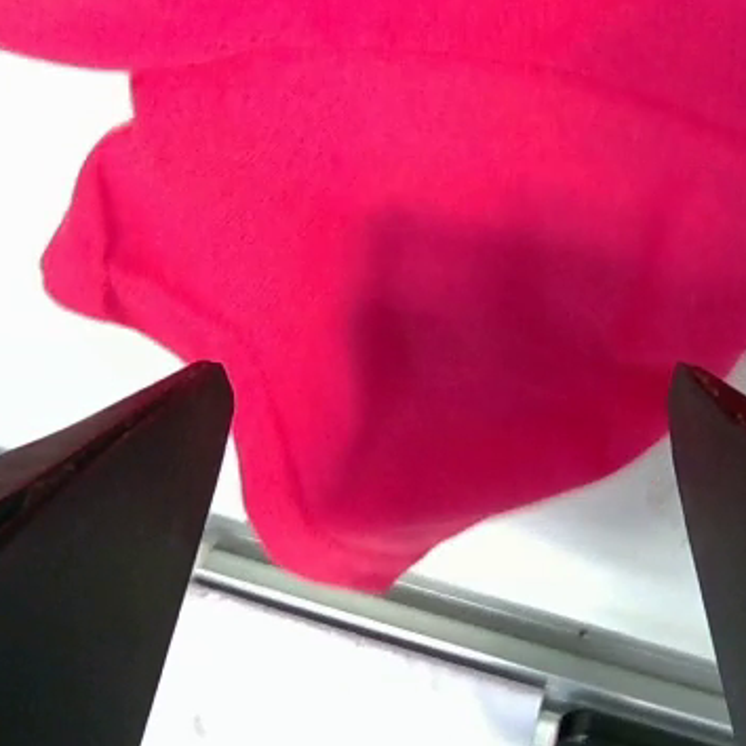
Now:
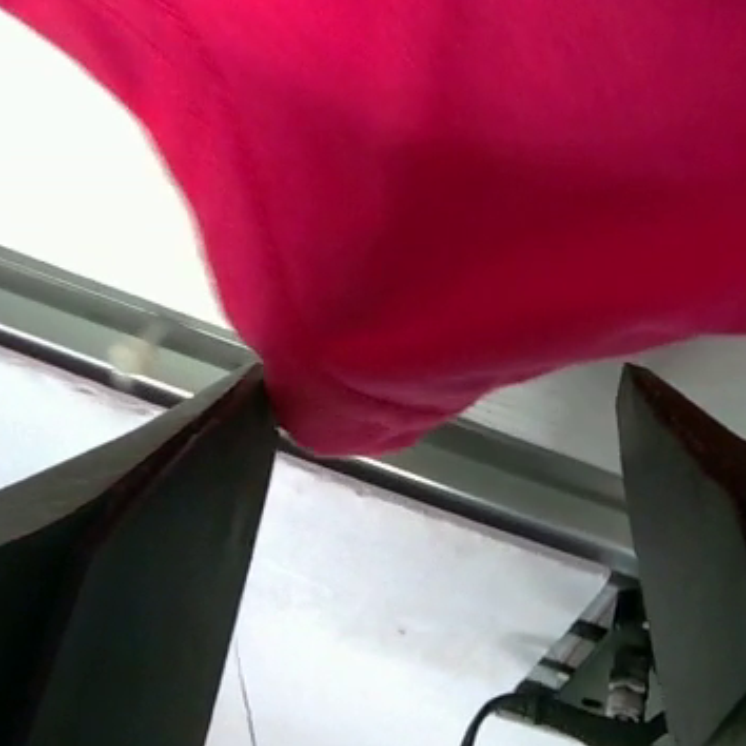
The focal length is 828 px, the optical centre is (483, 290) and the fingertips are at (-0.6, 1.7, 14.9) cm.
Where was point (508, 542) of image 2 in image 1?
[465, 674]
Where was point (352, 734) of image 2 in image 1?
out of view
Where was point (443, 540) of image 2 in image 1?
[410, 674]
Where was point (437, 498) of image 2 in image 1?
[404, 642]
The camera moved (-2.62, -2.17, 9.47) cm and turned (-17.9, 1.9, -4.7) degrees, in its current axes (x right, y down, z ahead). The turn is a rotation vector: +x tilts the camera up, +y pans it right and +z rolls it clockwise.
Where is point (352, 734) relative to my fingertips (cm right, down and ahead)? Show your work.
Same point in image 1: out of view, so can't triangulate
Depth by eye ≈ 33.4 cm
Right of the camera ≈ -5.3 cm
Down from the camera ≈ 18.1 cm
From the fingertips = (right, down, depth) - fingertips = (-5.3, 18.1, 33.4) - (-0.6, 1.7, 14.9) = (-4.7, 16.4, 18.5) cm
Between the fingers? no
